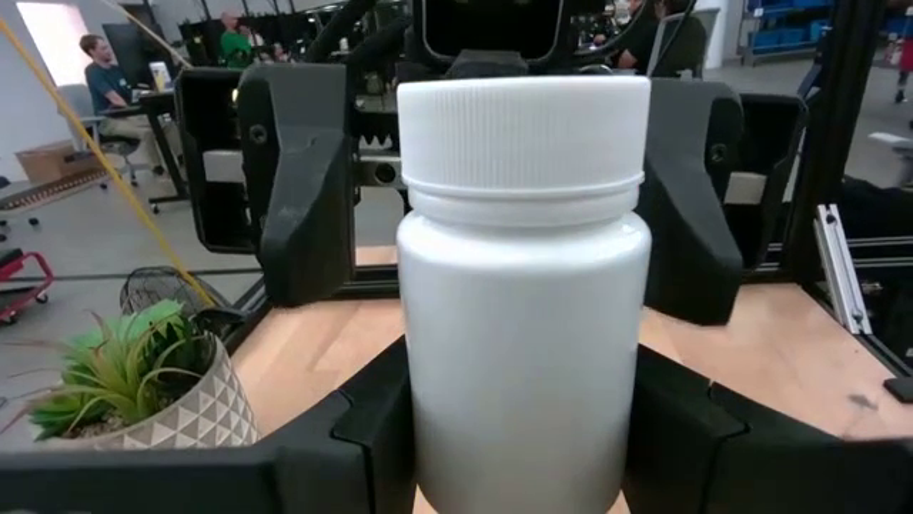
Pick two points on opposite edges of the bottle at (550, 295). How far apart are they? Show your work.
Real size ≈ 3.7 cm
Endpoints: (401, 295), (644, 295)
Size in pixels = 644 - 401 = 243 px
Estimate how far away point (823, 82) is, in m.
0.490
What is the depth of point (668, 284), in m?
0.082
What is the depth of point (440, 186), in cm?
6.2
